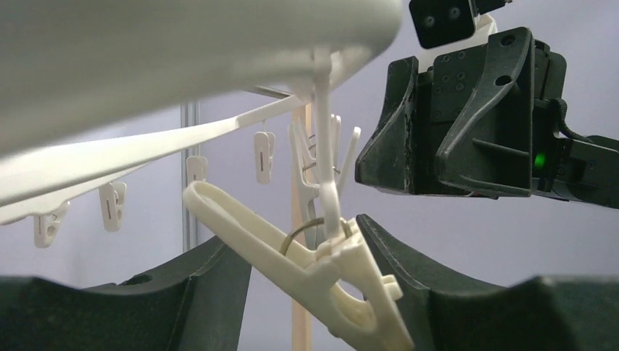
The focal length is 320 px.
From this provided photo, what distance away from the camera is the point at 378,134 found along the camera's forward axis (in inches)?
7.48

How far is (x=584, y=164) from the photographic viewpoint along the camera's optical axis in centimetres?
25.8

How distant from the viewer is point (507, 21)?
635 mm

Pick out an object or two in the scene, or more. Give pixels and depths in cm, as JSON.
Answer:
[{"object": "dangling white clip", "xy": [331, 274], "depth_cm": 8.4}]

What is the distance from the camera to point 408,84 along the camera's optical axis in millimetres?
223

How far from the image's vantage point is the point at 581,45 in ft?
2.021

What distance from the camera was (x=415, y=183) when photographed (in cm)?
21.6

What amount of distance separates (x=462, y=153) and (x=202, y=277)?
136mm

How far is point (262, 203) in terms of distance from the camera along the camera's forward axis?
757 mm

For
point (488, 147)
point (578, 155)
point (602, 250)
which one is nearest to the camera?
point (488, 147)

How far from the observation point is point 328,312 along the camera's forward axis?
0.277 feet

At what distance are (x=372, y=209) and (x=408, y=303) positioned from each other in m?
0.645

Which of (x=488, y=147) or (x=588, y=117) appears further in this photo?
(x=588, y=117)

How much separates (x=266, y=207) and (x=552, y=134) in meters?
0.594

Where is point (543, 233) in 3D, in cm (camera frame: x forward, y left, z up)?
(63.5, -48.0, -12.0)

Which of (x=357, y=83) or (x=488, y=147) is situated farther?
(x=357, y=83)

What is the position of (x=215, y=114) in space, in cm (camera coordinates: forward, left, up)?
(75.4, 22.5, 14.6)
